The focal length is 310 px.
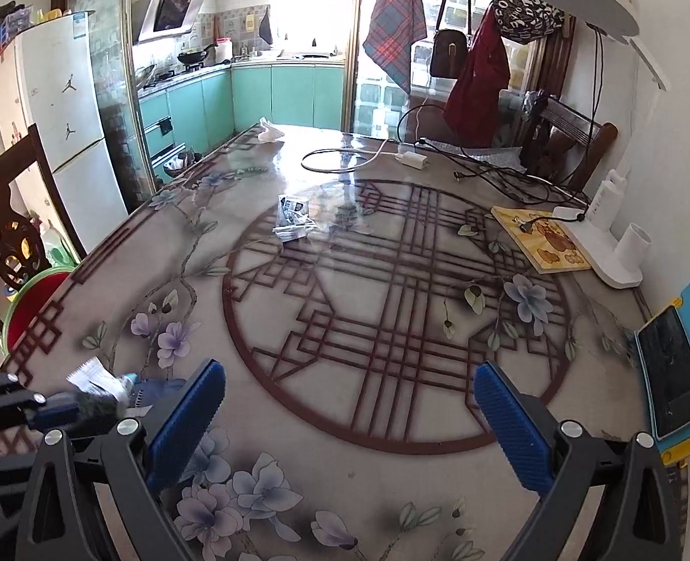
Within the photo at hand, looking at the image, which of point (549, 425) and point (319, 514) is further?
point (319, 514)

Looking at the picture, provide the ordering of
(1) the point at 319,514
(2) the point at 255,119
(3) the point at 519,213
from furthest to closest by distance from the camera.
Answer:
1. (2) the point at 255,119
2. (3) the point at 519,213
3. (1) the point at 319,514

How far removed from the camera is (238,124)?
261.2 centimetres

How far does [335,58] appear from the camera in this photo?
2157mm

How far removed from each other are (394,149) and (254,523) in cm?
66.0

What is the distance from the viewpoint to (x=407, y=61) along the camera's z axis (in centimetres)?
83.9

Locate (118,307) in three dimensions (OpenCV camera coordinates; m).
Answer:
(-0.261, 0.031, 0.285)

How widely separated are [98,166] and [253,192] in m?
1.611

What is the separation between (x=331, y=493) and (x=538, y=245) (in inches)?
16.53

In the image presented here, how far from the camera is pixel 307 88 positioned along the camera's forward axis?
226.2cm

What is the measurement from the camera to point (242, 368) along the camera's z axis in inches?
9.94

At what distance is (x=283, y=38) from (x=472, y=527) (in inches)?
136.55

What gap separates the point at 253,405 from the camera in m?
0.229

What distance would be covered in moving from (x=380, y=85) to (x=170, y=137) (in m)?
1.704

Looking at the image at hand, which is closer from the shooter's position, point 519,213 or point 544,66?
point 519,213

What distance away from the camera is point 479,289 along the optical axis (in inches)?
13.24

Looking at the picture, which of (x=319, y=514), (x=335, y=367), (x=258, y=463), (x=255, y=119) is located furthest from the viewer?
(x=255, y=119)

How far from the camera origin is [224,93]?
2273mm

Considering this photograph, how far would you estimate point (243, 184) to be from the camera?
480 mm

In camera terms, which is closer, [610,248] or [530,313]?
[530,313]

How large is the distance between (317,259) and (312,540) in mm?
286

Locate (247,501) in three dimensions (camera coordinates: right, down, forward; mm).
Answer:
(-71, 159, 173)

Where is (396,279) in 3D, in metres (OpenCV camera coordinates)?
(0.057, -0.001, 0.340)
